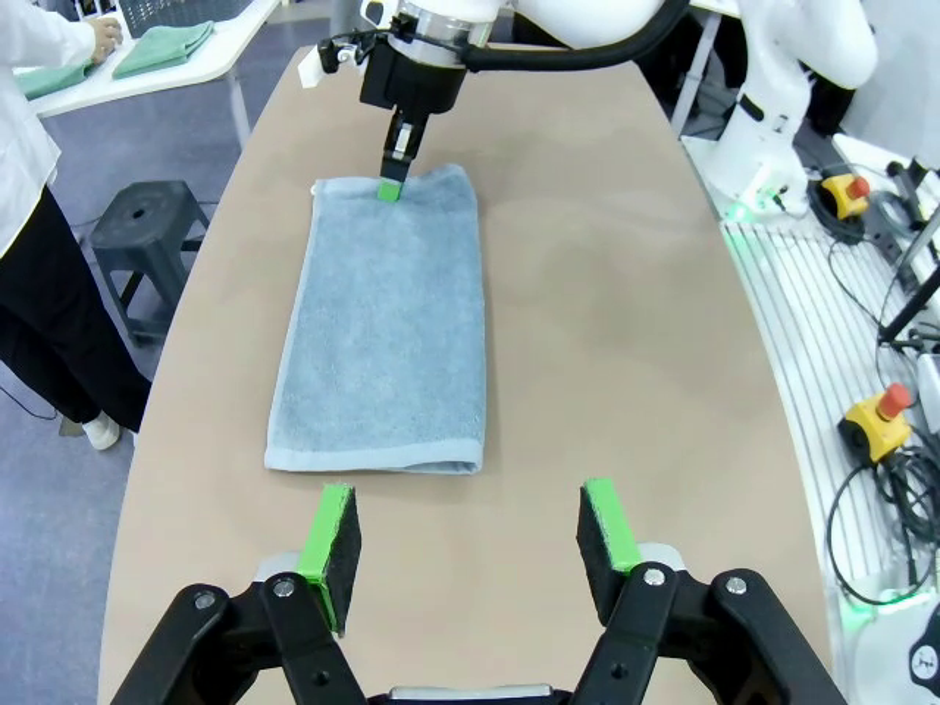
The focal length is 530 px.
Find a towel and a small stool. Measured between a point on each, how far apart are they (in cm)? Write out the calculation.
Towel: at (379, 389), depth ≈ 44.2 cm
Small stool: at (138, 238), depth ≈ 116.2 cm
Offset in the image plane ≈ 84.0 cm
Depth offset = 116.2 − 44.2 = 72.0 cm
Total distance = √(offset in the image plane² + depth offset²) = √(84.0² + 72.0²) = 110.6 cm
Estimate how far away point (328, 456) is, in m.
0.408
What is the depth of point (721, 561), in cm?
37.6
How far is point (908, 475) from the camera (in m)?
0.561
